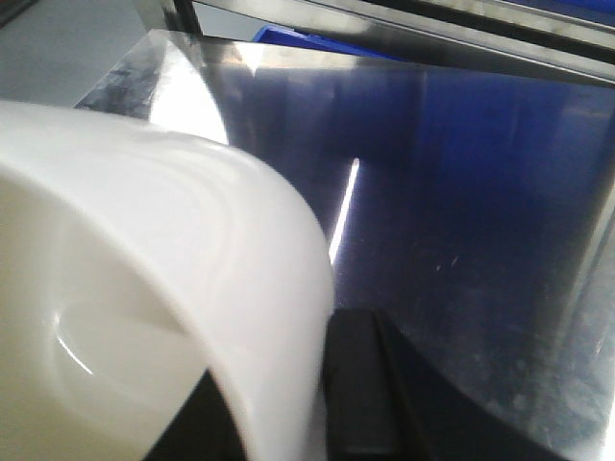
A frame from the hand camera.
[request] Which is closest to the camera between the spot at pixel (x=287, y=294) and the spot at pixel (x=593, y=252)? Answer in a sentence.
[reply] Comparing how far the spot at pixel (x=287, y=294) and the spot at pixel (x=593, y=252) are from the camera, the nearer is the spot at pixel (x=287, y=294).
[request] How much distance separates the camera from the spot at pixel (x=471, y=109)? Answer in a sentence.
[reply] Judging by eye, the spot at pixel (x=471, y=109) is 17.5in from the camera.
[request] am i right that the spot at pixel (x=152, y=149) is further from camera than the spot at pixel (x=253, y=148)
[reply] nope
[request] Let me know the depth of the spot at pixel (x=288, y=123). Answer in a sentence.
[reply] The distance from the camera to the spot at pixel (x=288, y=123) is 18.3in.
